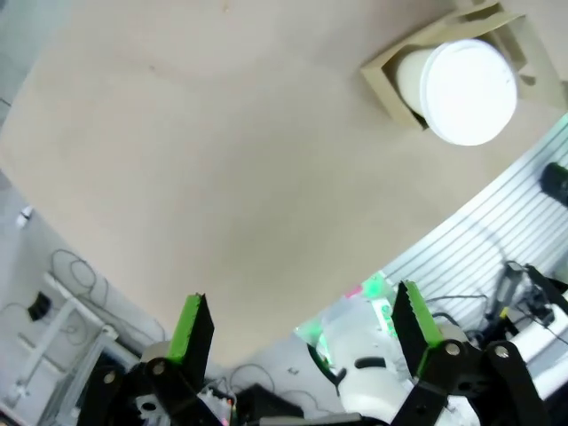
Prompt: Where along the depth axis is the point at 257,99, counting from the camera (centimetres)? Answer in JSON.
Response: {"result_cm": 37.7}

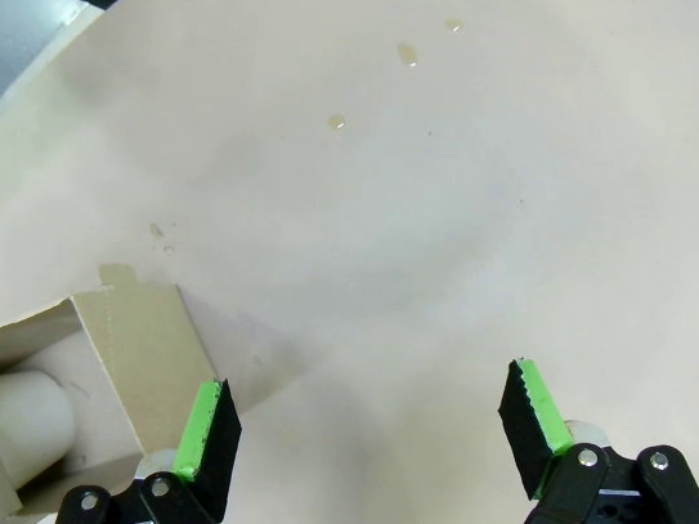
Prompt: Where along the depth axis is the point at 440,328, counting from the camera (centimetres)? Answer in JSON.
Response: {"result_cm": 23.1}

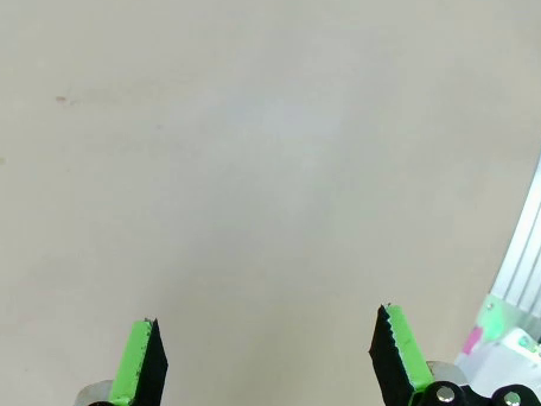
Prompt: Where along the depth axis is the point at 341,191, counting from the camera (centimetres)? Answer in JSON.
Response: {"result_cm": 36.3}

